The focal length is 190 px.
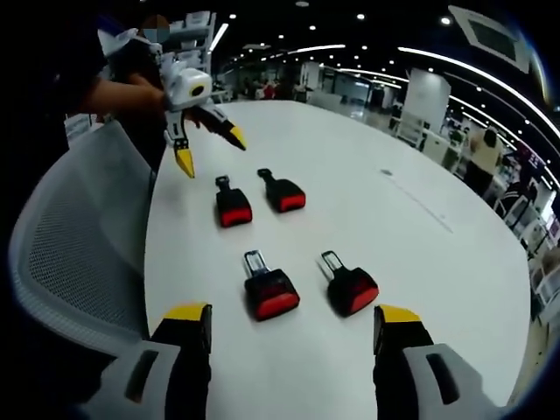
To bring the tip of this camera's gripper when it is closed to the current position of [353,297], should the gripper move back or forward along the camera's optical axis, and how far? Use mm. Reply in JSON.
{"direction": "forward", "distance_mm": 52}

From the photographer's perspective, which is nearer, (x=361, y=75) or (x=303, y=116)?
(x=303, y=116)

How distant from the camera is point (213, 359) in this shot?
13.9cm

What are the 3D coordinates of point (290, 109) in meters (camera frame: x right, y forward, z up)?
(0.033, 1.166, 0.768)

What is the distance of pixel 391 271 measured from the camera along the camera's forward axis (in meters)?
0.240

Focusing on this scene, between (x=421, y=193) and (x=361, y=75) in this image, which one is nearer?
(x=421, y=193)

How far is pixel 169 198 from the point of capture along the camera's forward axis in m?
0.328

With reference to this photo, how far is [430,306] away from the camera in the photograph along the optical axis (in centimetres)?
19.0

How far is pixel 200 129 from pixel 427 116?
4.844 m

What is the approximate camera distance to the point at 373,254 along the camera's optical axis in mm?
263

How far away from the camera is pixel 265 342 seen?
16.3 centimetres

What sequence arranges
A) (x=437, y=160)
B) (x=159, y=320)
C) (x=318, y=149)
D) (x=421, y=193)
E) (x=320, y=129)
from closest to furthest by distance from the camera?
(x=159, y=320) < (x=421, y=193) < (x=318, y=149) < (x=320, y=129) < (x=437, y=160)

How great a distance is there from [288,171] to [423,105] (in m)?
4.998

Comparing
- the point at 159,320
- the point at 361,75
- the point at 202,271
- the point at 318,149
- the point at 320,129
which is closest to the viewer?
the point at 159,320

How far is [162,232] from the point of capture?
0.259 m

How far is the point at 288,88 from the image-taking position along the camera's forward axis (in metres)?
4.722

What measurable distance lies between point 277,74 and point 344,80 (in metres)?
2.110

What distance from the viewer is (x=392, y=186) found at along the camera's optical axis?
17.17 inches

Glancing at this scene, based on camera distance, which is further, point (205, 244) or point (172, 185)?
point (172, 185)

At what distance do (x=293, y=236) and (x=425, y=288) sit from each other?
23.2 cm

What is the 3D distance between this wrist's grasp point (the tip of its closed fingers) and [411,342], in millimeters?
88

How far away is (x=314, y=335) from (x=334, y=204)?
243 mm

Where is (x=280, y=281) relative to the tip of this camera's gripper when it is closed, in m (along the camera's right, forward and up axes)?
(-0.010, 0.068, -0.007)

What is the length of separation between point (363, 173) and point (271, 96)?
17.924ft

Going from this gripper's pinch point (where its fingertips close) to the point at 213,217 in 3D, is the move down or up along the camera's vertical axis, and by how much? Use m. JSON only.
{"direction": "up", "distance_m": 0.062}

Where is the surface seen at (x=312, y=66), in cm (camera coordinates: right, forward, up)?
(85.0, 445.5, 486.6)

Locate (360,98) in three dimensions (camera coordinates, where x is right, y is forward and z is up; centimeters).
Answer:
(227.8, 449.4, 364.1)
